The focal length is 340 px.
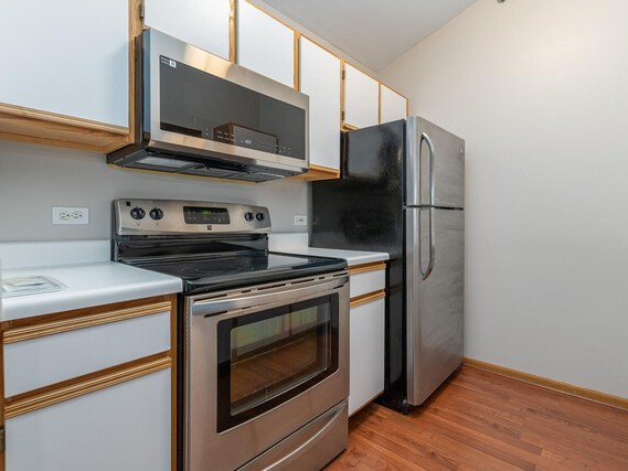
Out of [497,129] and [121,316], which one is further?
[497,129]

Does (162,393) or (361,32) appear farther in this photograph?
(361,32)

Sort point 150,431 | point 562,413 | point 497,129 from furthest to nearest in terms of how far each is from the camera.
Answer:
1. point 497,129
2. point 562,413
3. point 150,431

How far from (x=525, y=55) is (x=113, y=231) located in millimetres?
2699

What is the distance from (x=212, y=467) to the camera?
112 cm

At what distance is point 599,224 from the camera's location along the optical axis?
2.02 meters

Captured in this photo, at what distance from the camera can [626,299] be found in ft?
6.40

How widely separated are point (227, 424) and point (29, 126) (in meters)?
1.16

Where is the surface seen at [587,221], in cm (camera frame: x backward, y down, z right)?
(-206, -9, 168)

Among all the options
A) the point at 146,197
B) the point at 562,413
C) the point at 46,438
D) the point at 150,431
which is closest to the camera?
the point at 46,438

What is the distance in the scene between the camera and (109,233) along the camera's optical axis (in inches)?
59.5

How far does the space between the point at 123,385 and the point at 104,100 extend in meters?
0.93

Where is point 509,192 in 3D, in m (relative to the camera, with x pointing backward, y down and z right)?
(-2.36, -0.30, 1.36)

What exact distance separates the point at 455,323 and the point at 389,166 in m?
1.20

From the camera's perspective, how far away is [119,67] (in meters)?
1.24

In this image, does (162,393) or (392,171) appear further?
(392,171)

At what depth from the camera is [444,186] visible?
211cm

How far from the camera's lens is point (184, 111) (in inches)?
51.4

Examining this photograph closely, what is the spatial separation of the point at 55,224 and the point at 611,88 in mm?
2946

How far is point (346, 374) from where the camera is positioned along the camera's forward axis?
1.63 metres

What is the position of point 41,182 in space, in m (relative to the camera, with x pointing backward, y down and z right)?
(-1.35, -0.20, -1.04)

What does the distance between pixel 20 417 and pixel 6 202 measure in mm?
825

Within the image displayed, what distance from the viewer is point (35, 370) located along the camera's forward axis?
0.84 metres
